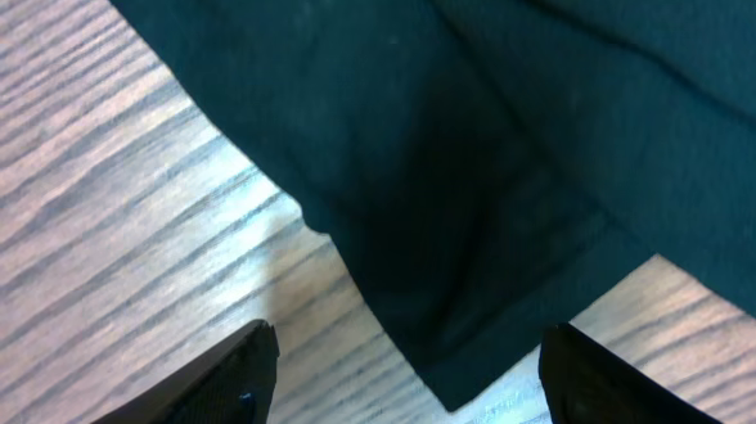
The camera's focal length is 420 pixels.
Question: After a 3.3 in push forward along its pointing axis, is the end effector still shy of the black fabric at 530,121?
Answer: no

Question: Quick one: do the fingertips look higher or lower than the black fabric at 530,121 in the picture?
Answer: lower

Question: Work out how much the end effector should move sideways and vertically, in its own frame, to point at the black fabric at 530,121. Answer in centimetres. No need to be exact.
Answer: right by 3, up by 4

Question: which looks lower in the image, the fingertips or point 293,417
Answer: point 293,417

